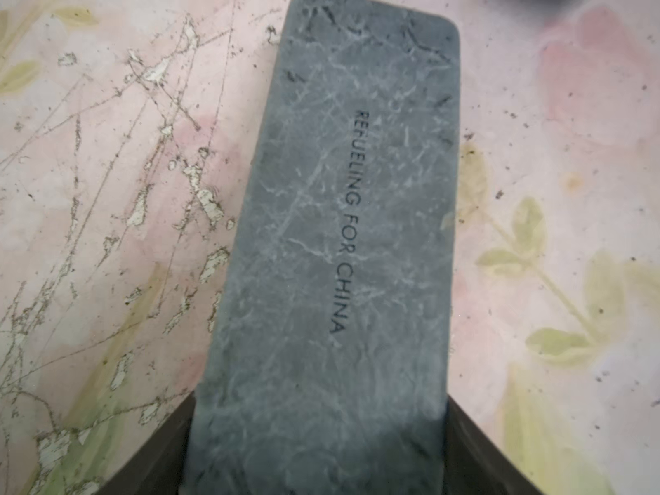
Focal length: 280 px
Measure how far the point at <484, 399> and the point at <63, 293> are from each other. In centimetres, please. Number only.

19.8

I'm trying to figure out if the point at <427, 406> or the point at <469, 73> is closer to the camera. Which?

point at <427, 406>

Along the viewing direction, how far away is the point at <63, 293> in centimetres? Number only.

12.7

please estimate depth for the point at <505, 347>
In centimetres, please. Number only.

12.5

For this image, determine the depth of the point at <484, 399>. In centimetres, please. Number only.

12.3

What distance is the point at <258, 30> from the camera at in centimetres? Number only.

13.6

